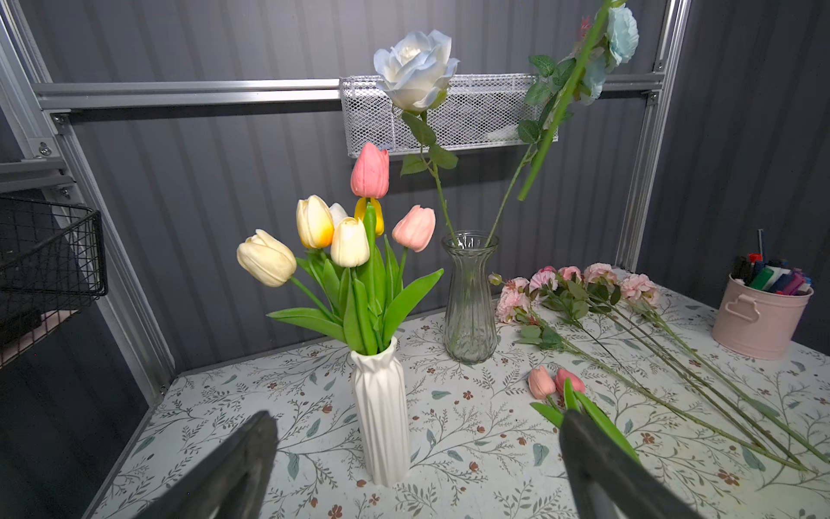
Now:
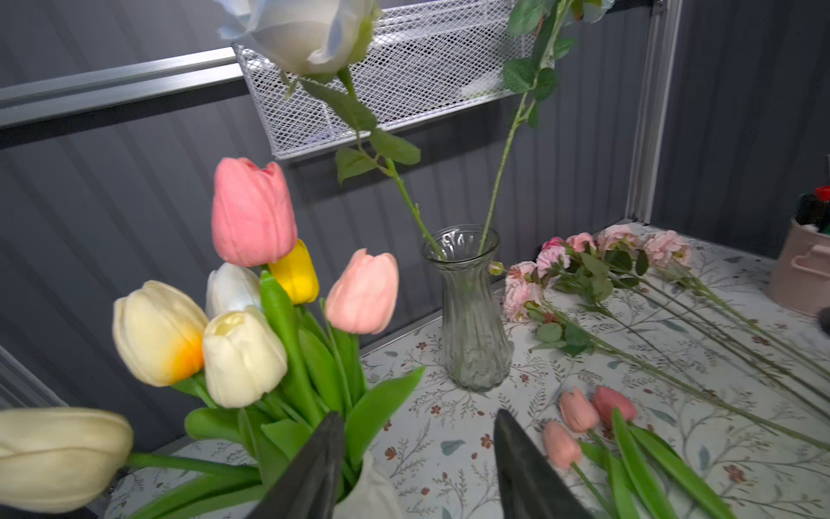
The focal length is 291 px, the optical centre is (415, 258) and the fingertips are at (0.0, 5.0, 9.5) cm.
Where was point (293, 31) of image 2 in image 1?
[411, 92]
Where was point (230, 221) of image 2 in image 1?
[365, 170]
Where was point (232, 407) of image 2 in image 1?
[343, 266]
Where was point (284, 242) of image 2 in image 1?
[383, 189]
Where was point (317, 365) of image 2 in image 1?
[377, 271]
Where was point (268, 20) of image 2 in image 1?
[403, 87]
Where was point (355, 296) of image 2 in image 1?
[412, 225]
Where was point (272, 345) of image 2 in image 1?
[366, 241]
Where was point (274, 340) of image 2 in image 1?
[366, 240]
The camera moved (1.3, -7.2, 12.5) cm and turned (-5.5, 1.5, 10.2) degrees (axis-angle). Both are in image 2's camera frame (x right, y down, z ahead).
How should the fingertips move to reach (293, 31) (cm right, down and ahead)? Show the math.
Match in image 1: (411, 92)
Lens distortion: small
Corrected for the turn = (411, 92) rotated by (5.5, -1.5, -10.2) degrees = (369, 57)
Parallax in x = 369 − 293 = 76 px
Pixels from centre = 369 − 415 = -46 px
Depth = (focal length × move right − pixels from centre × move ahead) / parallax = (291 × 1.3 − (-46) × 12.5) / 76 = (378.3 − (-575)) / 76 = 953.3 / 76 = 12.5 cm
Right of the camera ≈ -5.3 cm
Down from the camera ≈ -9.2 cm
Offset = (right, down, depth) − fingertips = (-5.3, -9.2, 12.5) − (0.0, 5.0, 9.5) = (-5.3, -14.2, 3.0) cm
Would the fingertips close on that exact spot? no
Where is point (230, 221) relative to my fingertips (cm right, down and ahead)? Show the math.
Match in image 1: (365, 170)
Lens distortion: small
Corrected for the turn = (365, 170) rotated by (5.5, -1.5, -10.2) degrees = (337, 150)
Parallax in x = 337 − 230 = 107 px
Pixels from centre = 337 − 415 = -78 px
Depth = (focal length × move right − pixels from centre × move ahead) / parallax = (291 × 1.3 − (-78) × 12.5) / 107 = (378.3 − (-975)) / 107 = 1353.3 / 107 = 12.6 cm
Right of the camera = (x − centre x) × depth / focal length = (230 − 415) × 12.6 / 291 = -8.0 cm
Down from the camera = (y − centre y) × depth / focal length = (221 − 258) × 12.6 / 291 = -1.6 cm
Offset = (right, down, depth) − fingertips = (-8.0, -1.6, 12.6) − (0.0, 5.0, 9.5) = (-8.0, -6.6, 3.1) cm
Would the fingertips close on that exact spot? no
